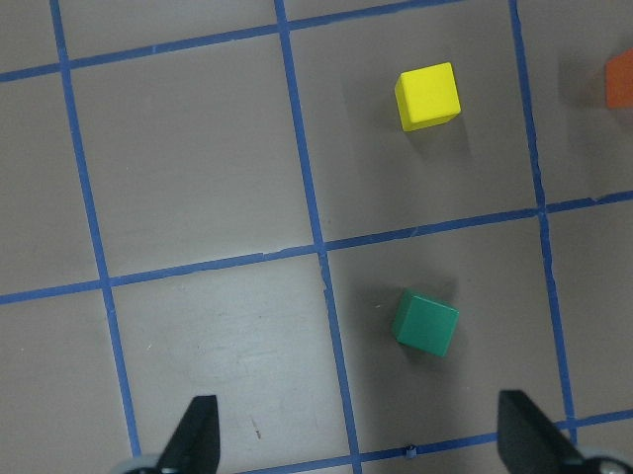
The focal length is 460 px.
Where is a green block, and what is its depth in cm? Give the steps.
Location: (425, 323)
Edges: (416, 348), (433, 298)
Size in pixels = √((433 - 416)² + (348 - 298)²) = 53 px
Real size ≈ 5.1 cm
Distance from the camera = focal length · real size / size in pixels = 460 · 5.1 / 53 = 44.3 cm
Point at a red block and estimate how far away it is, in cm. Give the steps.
Location: (618, 64)
Edges: (619, 55), (619, 107)
Size in pixels = 107 - 55 = 52 px
Real size ≈ 5.1 cm
Distance from the camera = focal length · real size / size in pixels = 460 · 5.1 / 52 = 45.1 cm
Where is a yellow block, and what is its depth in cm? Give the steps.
Location: (427, 98)
Edges: (398, 103), (456, 90)
Size in pixels = √((456 - 398)² + (103 - 90)²) = 59 px
Real size ≈ 5.7 cm
Distance from the camera = focal length · real size / size in pixels = 460 · 5.7 / 59 = 44.4 cm
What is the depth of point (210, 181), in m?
0.496
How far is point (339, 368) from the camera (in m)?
0.503
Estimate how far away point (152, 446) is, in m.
0.511
